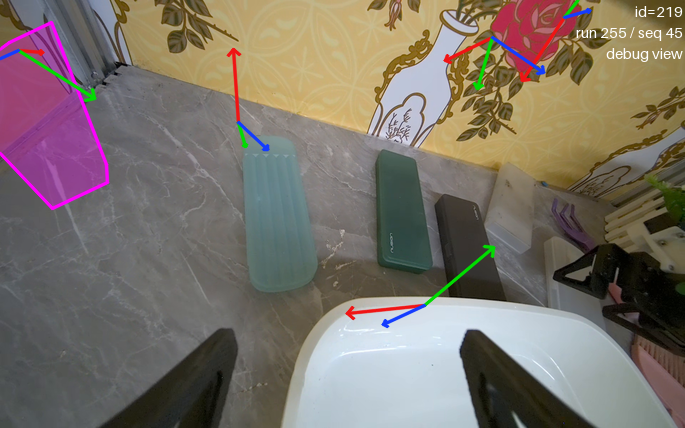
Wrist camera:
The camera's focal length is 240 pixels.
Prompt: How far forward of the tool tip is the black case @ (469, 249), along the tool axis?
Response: 8.8 in

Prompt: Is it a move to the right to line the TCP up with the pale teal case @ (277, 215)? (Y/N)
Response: N

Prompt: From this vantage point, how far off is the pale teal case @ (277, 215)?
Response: 12.2 in

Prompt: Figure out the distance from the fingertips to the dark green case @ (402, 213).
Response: 10.6 in

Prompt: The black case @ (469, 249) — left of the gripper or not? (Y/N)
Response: N

